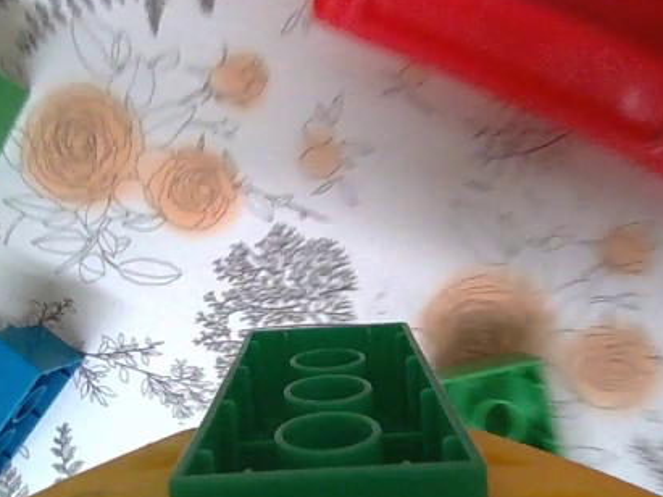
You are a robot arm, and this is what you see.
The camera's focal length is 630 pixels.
Q1. Depth comparison between the spot at pixel (x=139, y=181) and the spot at pixel (x=429, y=452): which is farther? Answer in JSON.
A1. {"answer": "spot at pixel (x=139, y=181)"}

Q2. Tell me: the spot at pixel (x=175, y=446) or the spot at pixel (x=120, y=29), which is nearer the camera? Answer in JSON.
A2. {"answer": "spot at pixel (x=175, y=446)"}

Q3. distance from the spot at pixel (x=120, y=29) to the spot at pixel (x=429, y=452) in millimetres? Answer in JSON.
A3. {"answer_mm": 183}

